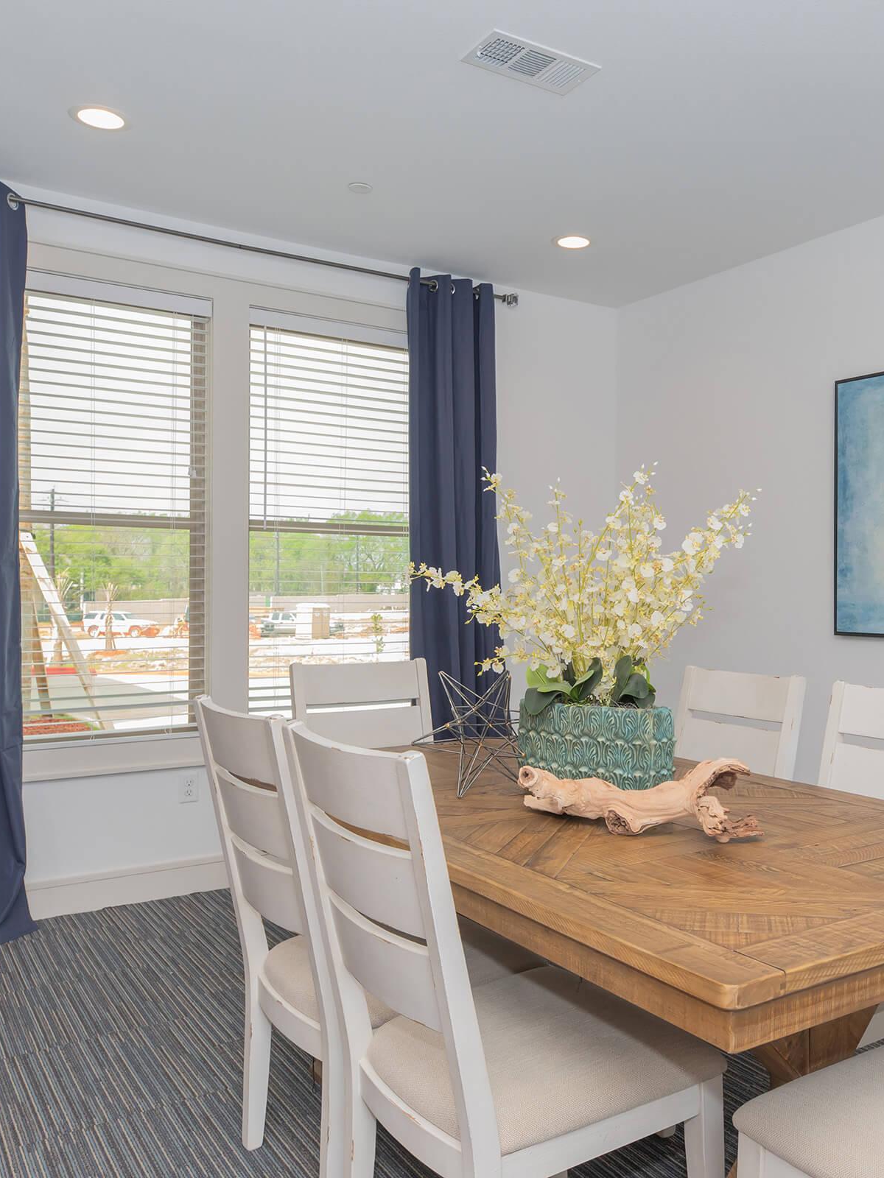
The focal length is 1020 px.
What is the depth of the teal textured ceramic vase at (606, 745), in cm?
202.0
